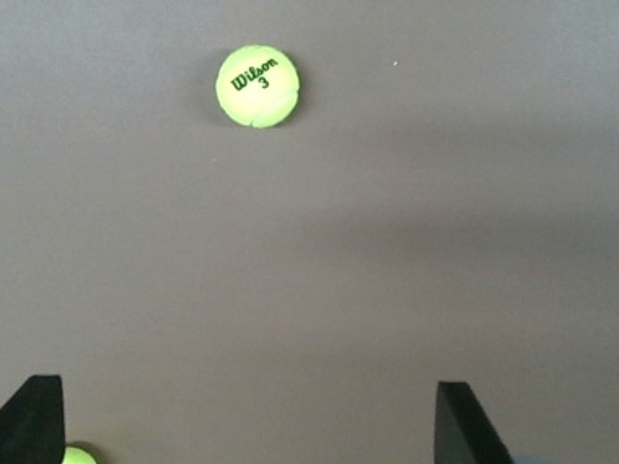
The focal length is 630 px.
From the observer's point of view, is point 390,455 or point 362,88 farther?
point 390,455

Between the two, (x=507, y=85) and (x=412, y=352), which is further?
(x=412, y=352)

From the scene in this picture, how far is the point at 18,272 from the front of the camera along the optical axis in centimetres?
59.3

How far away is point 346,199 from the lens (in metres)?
0.585

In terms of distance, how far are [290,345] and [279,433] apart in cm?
9.4

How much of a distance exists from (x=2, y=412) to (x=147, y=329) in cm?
48.9

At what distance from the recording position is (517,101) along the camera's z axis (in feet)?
1.860

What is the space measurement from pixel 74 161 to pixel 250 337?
233 millimetres

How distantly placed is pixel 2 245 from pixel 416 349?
405mm

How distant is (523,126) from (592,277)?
0.162 meters

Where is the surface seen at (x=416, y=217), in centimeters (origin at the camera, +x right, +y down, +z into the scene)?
(9.8, -1.4, 59.1)

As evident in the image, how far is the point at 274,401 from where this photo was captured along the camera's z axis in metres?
0.633

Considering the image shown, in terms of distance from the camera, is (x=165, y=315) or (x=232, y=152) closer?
(x=232, y=152)

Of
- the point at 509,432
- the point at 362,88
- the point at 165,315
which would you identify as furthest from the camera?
the point at 509,432

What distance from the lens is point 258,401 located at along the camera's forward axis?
0.633 meters

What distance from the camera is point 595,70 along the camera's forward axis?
56.2 centimetres

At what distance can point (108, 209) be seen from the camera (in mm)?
580

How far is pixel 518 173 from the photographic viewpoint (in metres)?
0.583

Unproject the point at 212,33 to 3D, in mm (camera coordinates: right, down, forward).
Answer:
(-86, -176, 543)

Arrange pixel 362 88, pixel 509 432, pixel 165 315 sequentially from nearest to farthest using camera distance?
pixel 362 88, pixel 165 315, pixel 509 432

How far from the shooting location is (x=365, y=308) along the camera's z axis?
612 millimetres

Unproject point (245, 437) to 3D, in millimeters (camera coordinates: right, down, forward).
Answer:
(-64, 202, 642)

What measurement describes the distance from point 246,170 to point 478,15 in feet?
0.813
